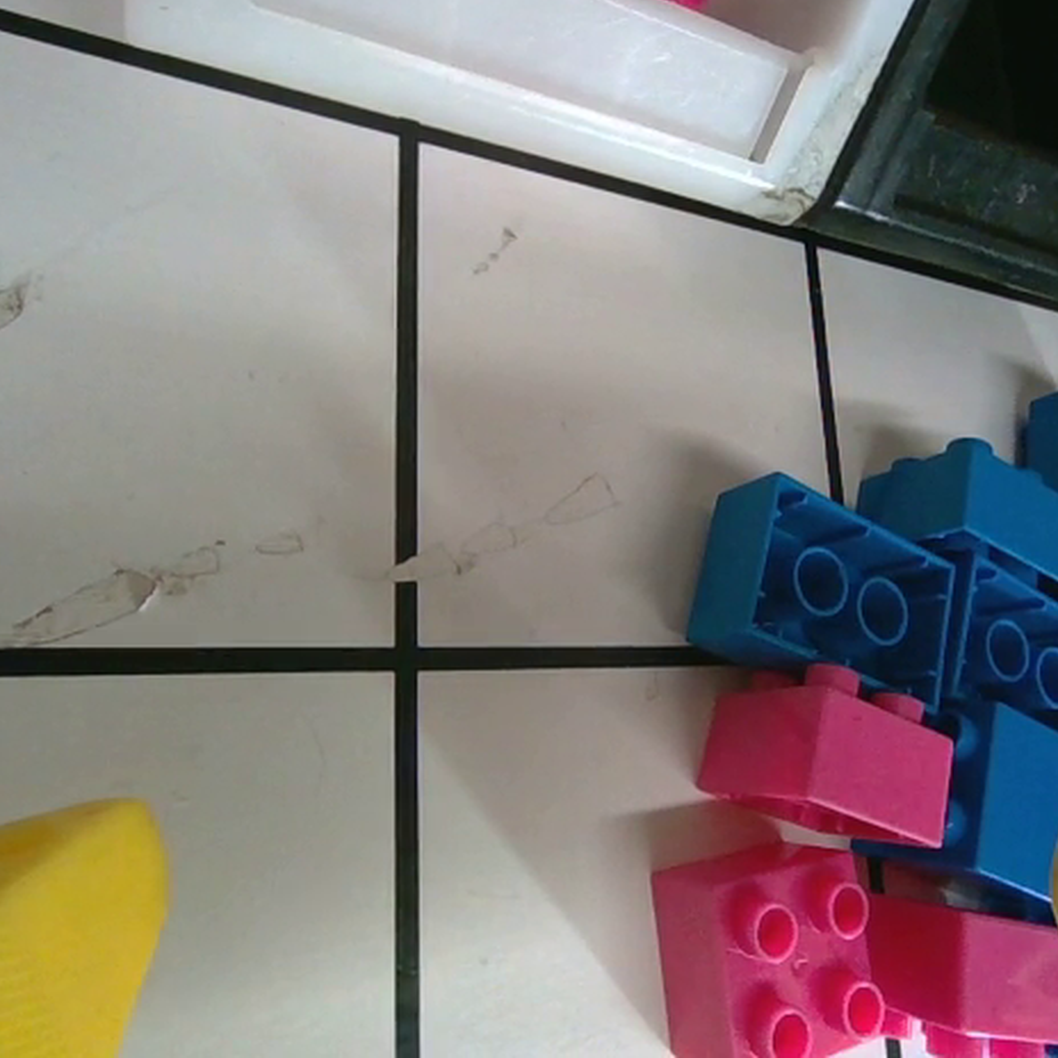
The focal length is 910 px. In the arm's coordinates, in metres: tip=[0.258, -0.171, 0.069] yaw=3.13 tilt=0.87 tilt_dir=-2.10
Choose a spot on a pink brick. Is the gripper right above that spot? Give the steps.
Pink brick: pixel (769, 947)
Where the gripper would land: (414, 815)
Gap right in the image ≈ 0.053 m
Gap up in the image ≈ -0.020 m
Image right, in the arm's axes = (cos(yaw), sin(yaw)) = (cos(3.13), sin(3.13)) = (-1.000, 0.012)
Image up, in the arm's axes = (-sin(yaw), cos(yaw)) = (-0.012, -1.000)
Move = gap right × image right + gap up × image up = 0.053 × (-1.000, 0.012) + (-0.020) × (-0.012, -1.000) = (-0.053, 0.021) m
Goal = tip + move = (0.258, -0.171) + (-0.053, 0.021) = (0.205, -0.150) m
Length of the move = √((-0.053)² + 0.021²) = 0.057 m
Lined up (within 0.02 m)? 0.057 ≥ 0.02, so no
